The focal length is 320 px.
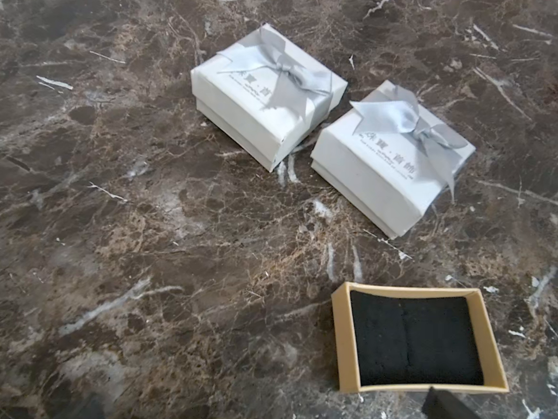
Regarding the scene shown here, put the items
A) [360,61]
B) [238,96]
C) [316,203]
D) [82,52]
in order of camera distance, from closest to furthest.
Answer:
1. [238,96]
2. [316,203]
3. [82,52]
4. [360,61]

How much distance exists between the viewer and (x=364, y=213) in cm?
21.6

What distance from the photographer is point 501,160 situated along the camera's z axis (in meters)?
0.27

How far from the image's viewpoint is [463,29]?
1.180 ft

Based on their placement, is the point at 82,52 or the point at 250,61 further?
the point at 82,52

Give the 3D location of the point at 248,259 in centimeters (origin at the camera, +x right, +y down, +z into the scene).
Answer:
(-1.8, 2.8, 18.9)

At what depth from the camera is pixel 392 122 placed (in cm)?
20.7

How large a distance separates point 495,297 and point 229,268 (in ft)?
0.56

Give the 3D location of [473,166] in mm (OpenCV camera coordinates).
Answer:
(152, -31, 262)

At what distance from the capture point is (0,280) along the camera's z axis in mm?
156

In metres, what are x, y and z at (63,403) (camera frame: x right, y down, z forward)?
(-0.098, 0.082, 0.137)

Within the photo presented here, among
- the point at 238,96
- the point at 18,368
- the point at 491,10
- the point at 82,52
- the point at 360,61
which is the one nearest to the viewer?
the point at 18,368

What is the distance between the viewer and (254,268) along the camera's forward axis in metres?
0.19

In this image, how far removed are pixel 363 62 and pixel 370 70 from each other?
10 mm

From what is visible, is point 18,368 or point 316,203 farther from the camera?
point 316,203

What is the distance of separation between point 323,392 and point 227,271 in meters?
0.08

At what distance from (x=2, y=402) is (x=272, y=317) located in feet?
0.42

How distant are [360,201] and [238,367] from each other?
0.12 metres

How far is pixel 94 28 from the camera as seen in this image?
255mm

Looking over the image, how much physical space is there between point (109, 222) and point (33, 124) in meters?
0.09

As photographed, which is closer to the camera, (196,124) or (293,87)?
(293,87)

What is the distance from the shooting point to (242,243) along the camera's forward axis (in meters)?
0.19

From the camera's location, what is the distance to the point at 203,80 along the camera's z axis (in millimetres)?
204
